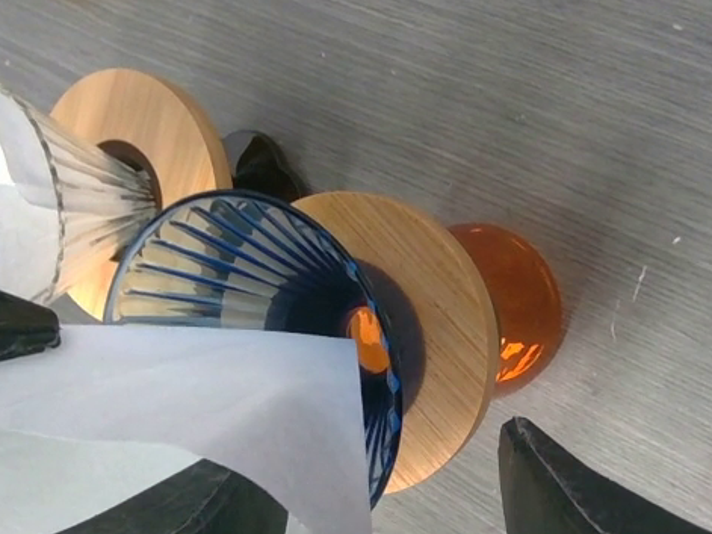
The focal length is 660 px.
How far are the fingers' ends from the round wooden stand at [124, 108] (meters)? 0.229 meters
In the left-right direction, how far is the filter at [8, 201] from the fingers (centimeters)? 13.1 centimeters left
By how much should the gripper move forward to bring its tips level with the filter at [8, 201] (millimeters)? 95 millimeters
